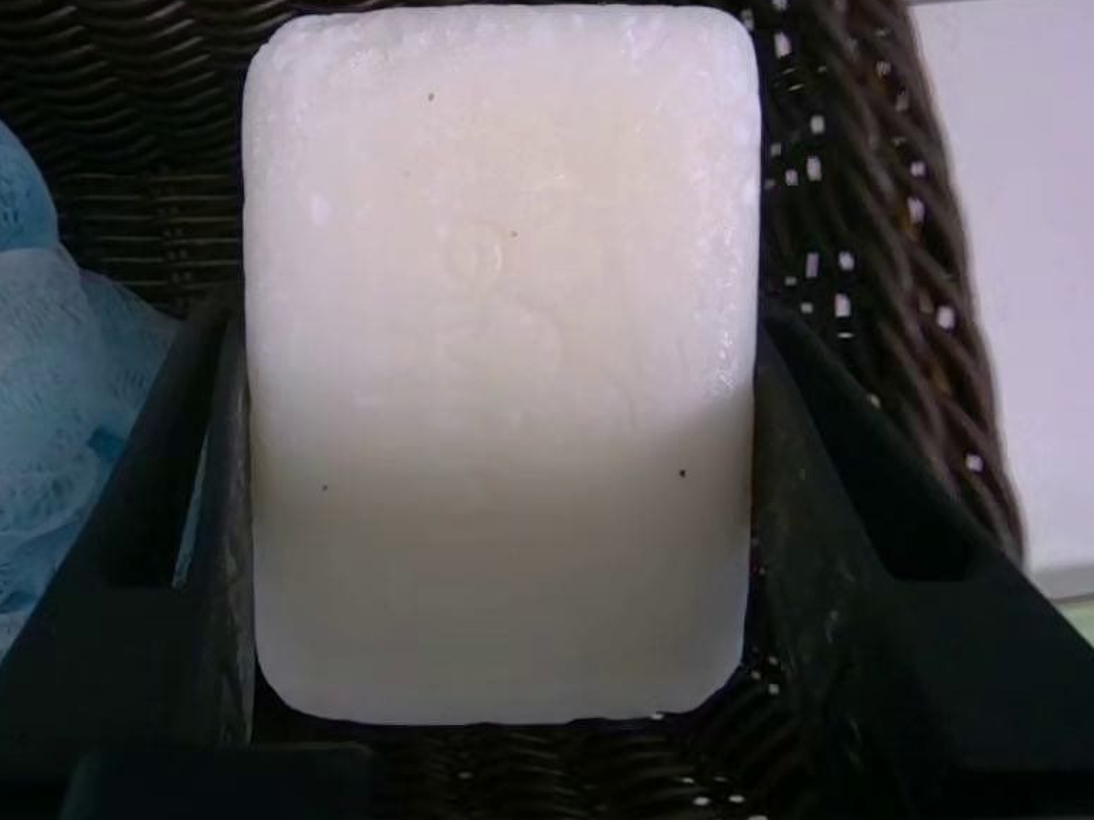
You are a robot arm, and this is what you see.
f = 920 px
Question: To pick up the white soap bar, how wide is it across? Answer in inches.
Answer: Approx. 2.5 in

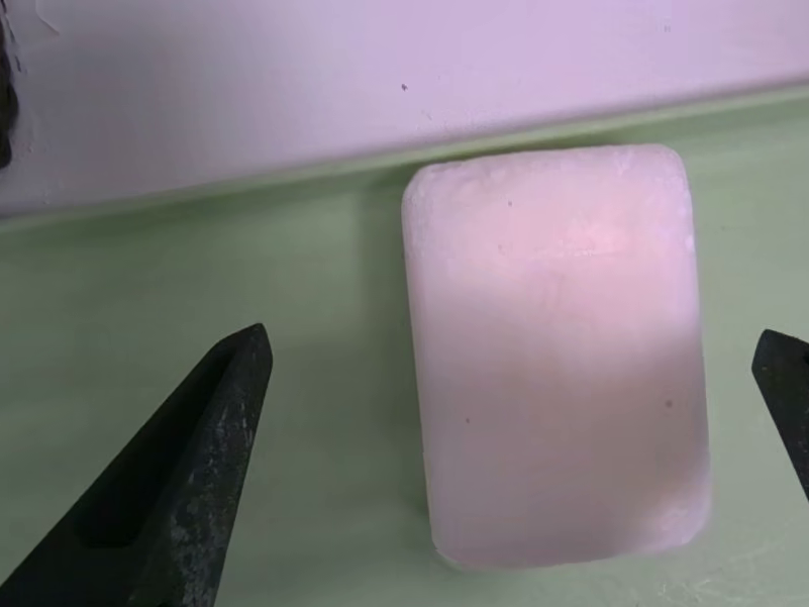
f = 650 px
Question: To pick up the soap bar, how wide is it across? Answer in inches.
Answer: Approx. 2.4 in

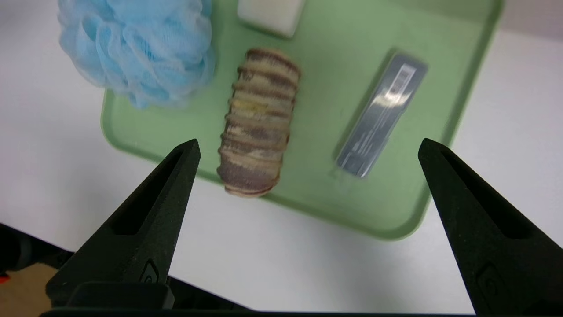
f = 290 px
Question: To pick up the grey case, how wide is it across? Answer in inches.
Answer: Approx. 1.3 in

